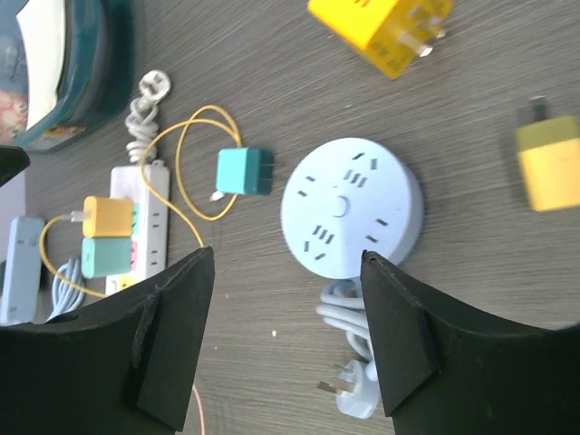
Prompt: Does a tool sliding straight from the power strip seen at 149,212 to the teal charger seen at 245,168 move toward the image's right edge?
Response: Yes.

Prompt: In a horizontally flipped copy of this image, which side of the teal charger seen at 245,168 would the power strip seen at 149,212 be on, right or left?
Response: Right.

